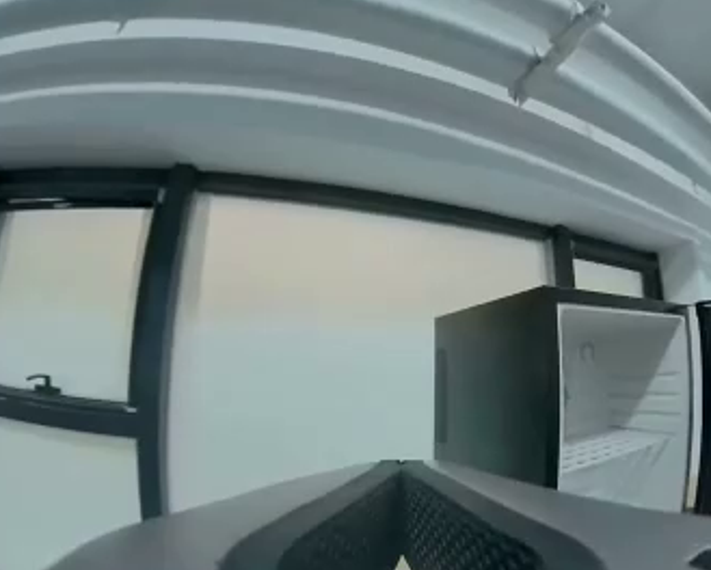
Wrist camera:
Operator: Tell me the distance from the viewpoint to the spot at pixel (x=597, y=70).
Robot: It's about 76.3 centimetres away.
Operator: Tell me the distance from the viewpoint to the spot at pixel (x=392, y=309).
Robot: It's about 120.1 centimetres away.
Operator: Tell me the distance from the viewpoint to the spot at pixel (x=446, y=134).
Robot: It's about 106.2 centimetres away.
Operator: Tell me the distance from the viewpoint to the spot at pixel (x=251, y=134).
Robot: It's about 95.7 centimetres away.
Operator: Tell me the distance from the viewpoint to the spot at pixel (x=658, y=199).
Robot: It's about 128.6 centimetres away.
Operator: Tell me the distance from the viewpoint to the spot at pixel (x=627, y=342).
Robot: It's about 56.1 centimetres away.
